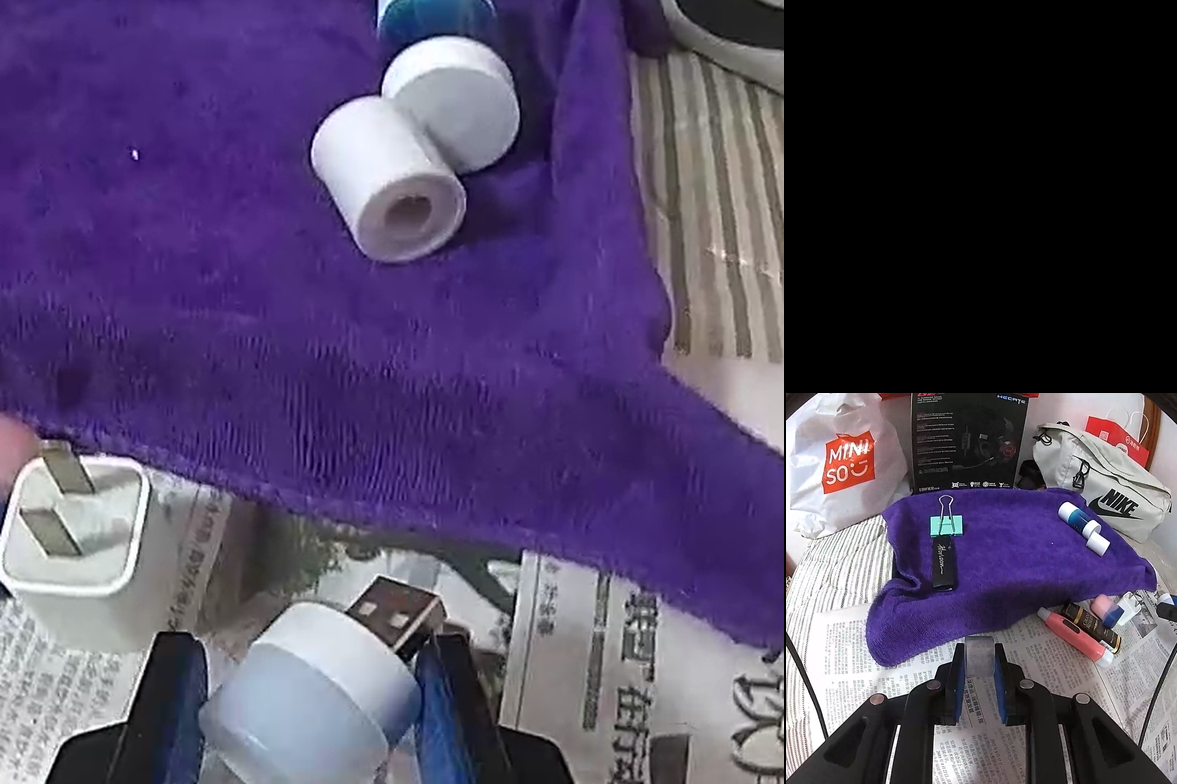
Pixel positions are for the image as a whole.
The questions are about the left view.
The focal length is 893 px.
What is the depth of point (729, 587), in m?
0.151
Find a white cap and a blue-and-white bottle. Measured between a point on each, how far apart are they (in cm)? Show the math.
White cap: at (390, 176), depth: about 19.5 cm
Blue-and-white bottle: at (436, 4), depth: about 22.9 cm
Gap in the image plane: about 6.5 cm
Depth gap = 22.9 - 19.5 = 3.4 cm
Total distance = sqrt(gap in the image plane^2 + depth gap^2) = sqrt(6.5^2 + 3.4^2) = 7.3 cm
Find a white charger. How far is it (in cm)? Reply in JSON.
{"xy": [72, 550], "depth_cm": 14.9}
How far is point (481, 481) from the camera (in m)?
0.163
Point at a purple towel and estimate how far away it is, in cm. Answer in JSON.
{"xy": [147, 260], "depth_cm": 22.3}
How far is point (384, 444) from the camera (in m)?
0.164
